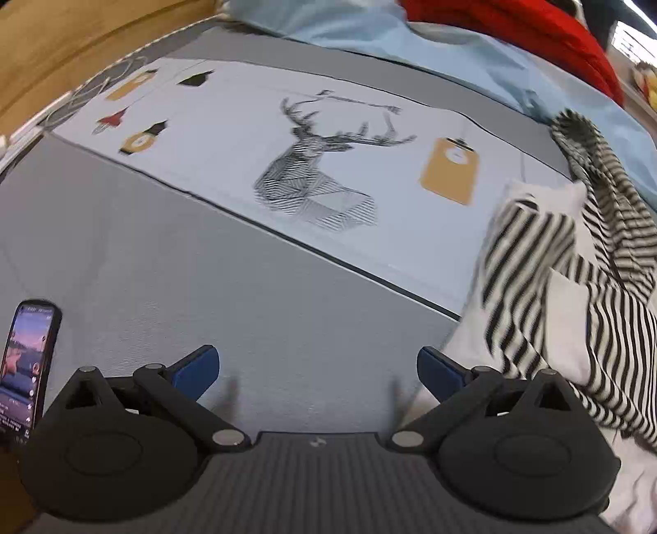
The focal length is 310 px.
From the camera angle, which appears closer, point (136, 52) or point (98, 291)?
point (98, 291)

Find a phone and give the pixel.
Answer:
(26, 366)

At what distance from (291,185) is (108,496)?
0.300 metres

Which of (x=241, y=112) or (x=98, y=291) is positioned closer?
(x=98, y=291)

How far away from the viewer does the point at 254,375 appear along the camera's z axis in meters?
0.209

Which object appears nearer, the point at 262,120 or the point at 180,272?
the point at 180,272

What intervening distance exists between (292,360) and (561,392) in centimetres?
17.7

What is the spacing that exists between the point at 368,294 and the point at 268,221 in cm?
11.3

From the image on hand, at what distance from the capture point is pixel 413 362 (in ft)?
0.709

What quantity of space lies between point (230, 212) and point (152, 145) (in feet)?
0.628

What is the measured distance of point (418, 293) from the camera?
0.805 ft

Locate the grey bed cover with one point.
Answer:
(205, 267)

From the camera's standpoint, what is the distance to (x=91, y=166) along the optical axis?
13.02 inches

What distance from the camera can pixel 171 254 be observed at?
0.259 m

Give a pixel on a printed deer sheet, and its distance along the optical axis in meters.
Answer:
(312, 172), 0.313 meters

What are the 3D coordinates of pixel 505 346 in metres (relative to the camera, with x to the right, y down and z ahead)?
(0.141, 0.054, 0.197)

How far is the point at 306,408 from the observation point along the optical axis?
0.651 feet

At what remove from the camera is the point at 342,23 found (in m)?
0.511

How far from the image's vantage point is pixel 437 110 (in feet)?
1.327

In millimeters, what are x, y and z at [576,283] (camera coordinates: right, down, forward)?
(274, 8, 240)
